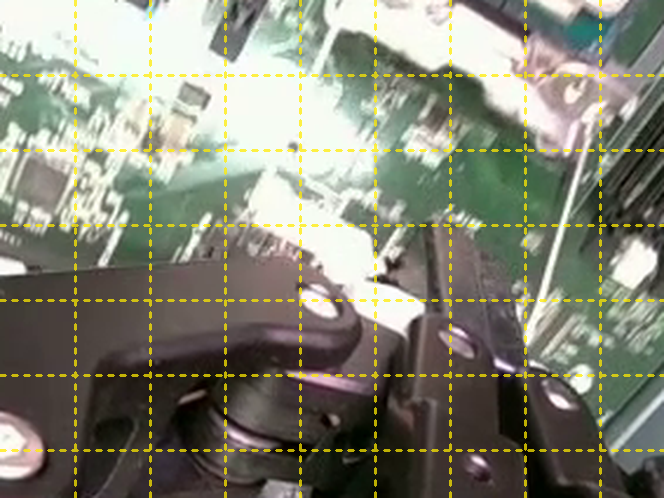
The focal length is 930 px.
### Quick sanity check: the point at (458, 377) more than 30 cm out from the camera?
no

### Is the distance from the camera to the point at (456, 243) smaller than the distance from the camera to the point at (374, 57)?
yes

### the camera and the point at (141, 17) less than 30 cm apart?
yes

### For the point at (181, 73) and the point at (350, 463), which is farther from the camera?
The farther one is the point at (181, 73).

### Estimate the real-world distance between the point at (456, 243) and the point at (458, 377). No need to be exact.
About 5 cm apart.

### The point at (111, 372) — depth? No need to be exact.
9 cm, roughly.

